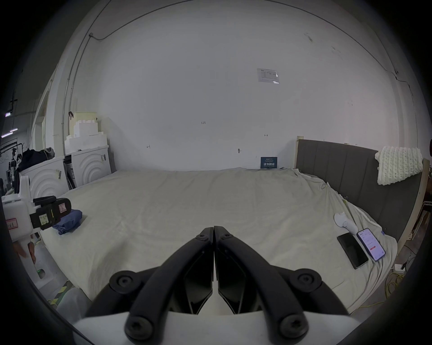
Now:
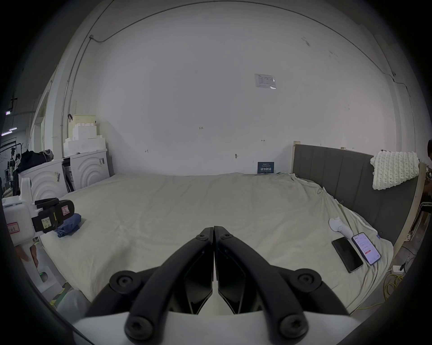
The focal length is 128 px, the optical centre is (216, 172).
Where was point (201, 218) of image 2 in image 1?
[204, 213]
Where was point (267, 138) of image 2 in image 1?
[270, 133]
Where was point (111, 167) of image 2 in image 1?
[112, 163]
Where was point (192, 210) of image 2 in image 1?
[195, 205]
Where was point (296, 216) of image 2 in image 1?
[300, 211]
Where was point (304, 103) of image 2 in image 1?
[307, 99]
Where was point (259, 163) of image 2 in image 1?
[262, 158]
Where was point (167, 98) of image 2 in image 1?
[168, 93]
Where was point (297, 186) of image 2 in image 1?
[301, 182]
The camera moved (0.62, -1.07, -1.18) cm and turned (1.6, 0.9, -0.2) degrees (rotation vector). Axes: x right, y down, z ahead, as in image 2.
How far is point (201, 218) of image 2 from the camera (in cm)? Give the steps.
Match in image 1: (204, 213)
Lens distortion: small
Without the rotation = (204, 213) rotated by (-1.6, -0.9, 0.2) degrees = (202, 217)
Shift in x = 202 − 201 = 1 px, too small to triangulate
Estimated depth ≈ 52.4 cm
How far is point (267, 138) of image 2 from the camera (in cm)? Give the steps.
Match in image 1: (270, 133)
Lens distortion: too large to triangulate
Estimated depth ≈ 117.7 cm
